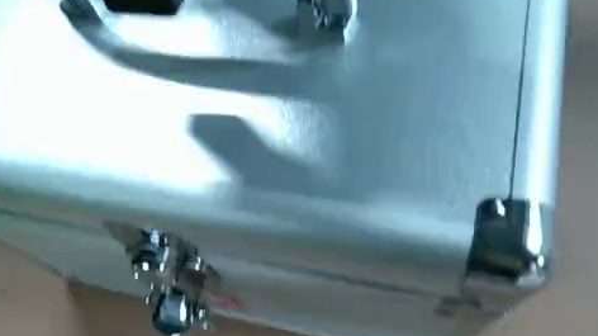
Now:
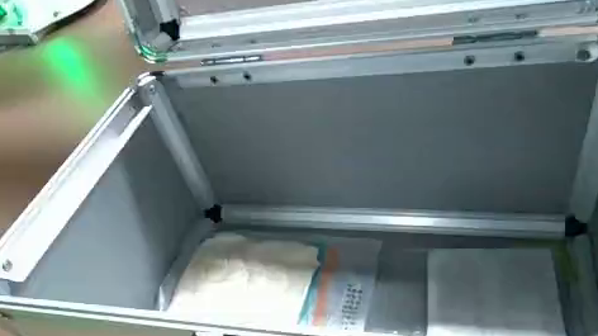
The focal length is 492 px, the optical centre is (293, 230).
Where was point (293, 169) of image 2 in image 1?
hidden
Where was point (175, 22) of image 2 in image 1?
out of view
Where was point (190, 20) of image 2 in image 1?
out of view
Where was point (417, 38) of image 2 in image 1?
out of view
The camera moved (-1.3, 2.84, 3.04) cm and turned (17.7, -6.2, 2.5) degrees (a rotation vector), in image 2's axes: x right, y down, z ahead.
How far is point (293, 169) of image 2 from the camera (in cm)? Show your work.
Match in image 1: hidden, so can't triangulate
Depth: about 30.1 cm
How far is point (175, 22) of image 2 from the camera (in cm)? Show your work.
Match in image 1: out of view, so can't triangulate
Depth: about 28.2 cm
